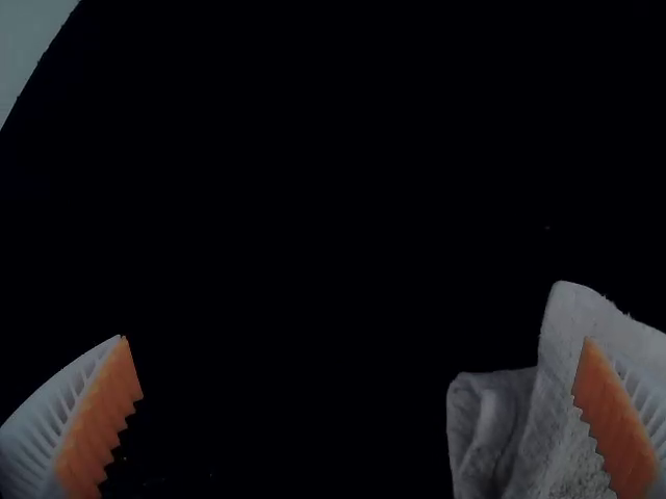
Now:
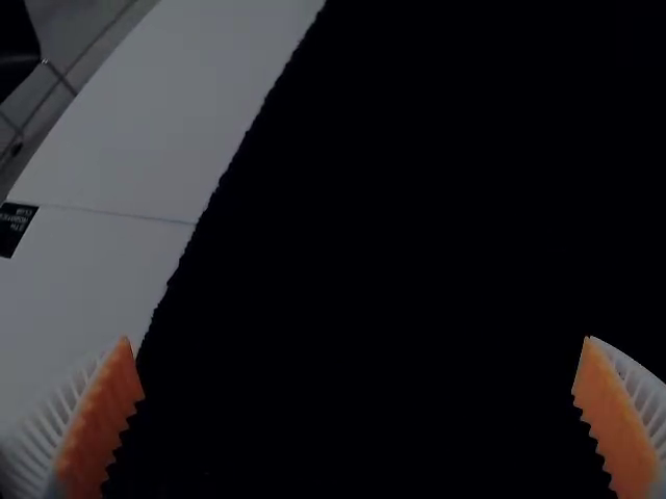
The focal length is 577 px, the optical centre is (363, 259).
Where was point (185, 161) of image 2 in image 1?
out of view
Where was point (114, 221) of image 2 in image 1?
out of view
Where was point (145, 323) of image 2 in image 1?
out of view
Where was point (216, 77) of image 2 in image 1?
out of view
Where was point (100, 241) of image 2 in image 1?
out of view
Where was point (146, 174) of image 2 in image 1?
out of view
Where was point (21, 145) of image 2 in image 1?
out of view
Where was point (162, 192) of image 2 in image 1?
out of view
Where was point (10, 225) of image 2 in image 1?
out of view
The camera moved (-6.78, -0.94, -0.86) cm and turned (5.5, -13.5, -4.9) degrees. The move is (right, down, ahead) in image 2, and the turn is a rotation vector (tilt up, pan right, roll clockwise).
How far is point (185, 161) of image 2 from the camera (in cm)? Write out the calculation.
Match in image 1: out of view, so can't triangulate
Estimated depth ≈ 36.6 cm
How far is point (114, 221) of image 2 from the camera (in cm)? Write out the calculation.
Match in image 1: out of view, so can't triangulate
Estimated depth ≈ 34.1 cm
